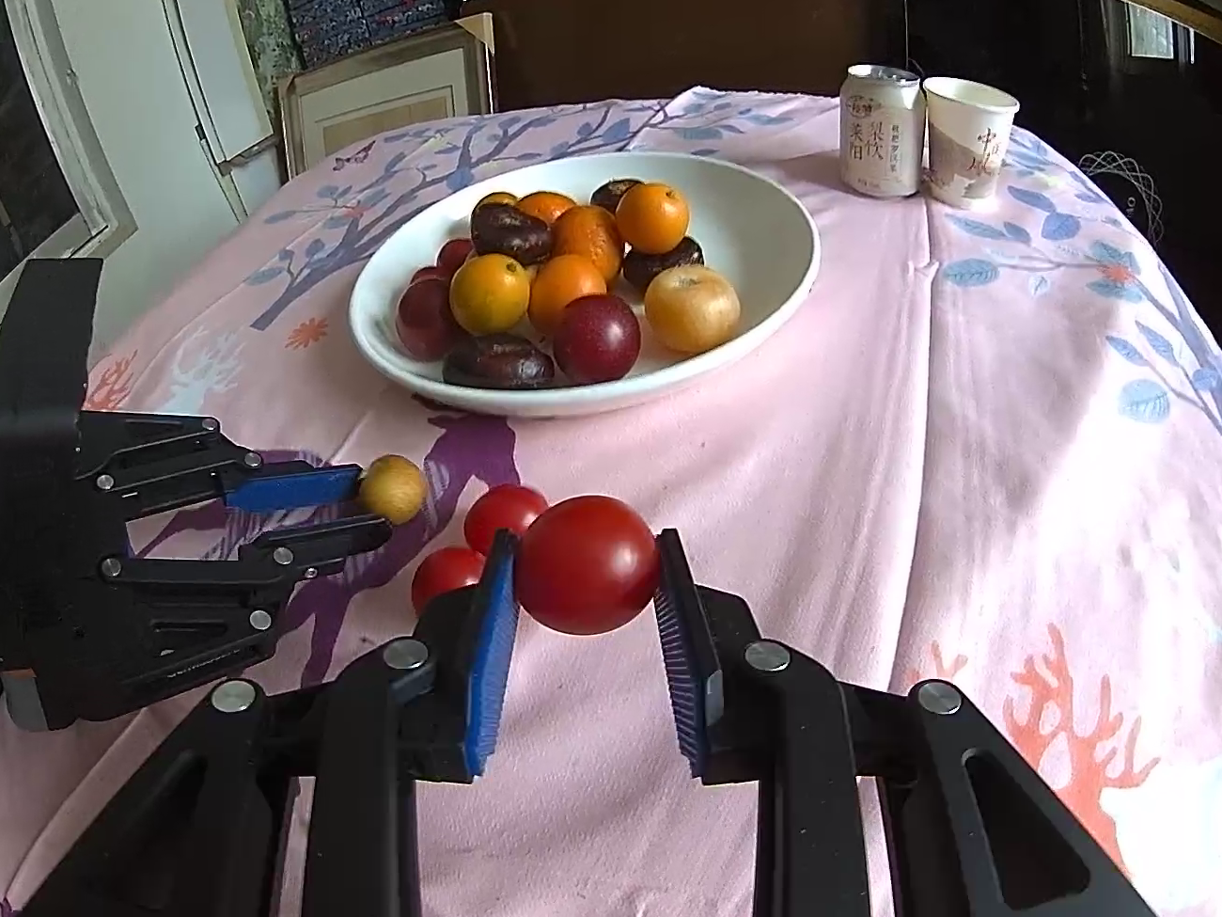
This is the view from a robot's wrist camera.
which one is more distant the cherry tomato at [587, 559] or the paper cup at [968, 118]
paper cup
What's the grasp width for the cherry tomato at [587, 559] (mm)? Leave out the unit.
27
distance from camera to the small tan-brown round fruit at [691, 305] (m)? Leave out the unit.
0.242
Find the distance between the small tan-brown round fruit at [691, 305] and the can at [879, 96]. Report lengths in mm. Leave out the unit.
235
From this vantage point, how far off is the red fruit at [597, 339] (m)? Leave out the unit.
0.232
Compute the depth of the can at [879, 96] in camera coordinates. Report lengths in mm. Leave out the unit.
315
